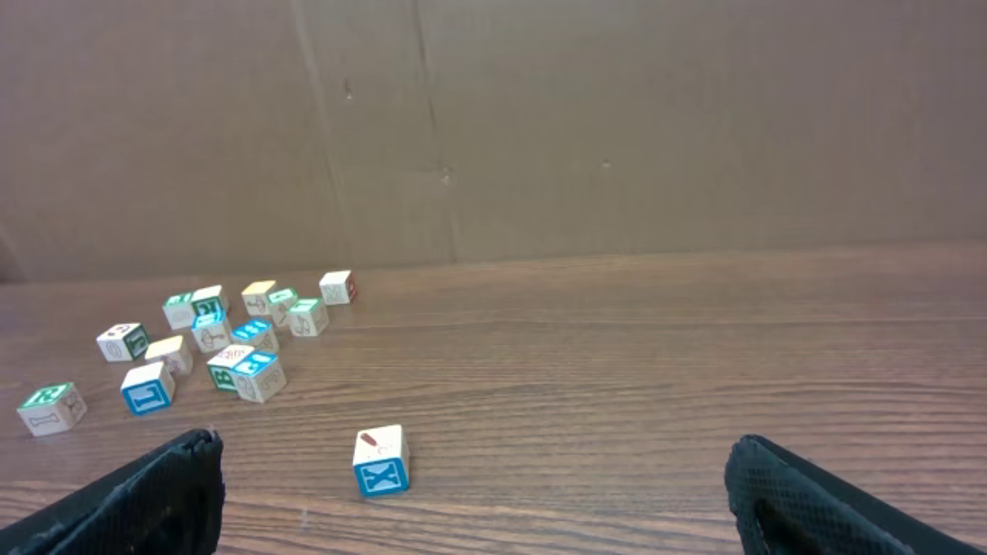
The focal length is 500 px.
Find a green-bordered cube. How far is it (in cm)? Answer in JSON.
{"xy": [306, 315], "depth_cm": 51.6}
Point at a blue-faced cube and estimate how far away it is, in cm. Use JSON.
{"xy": [148, 383], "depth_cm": 43.1}
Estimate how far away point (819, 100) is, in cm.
51.0
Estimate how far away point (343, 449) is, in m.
0.37
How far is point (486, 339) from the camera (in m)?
0.48
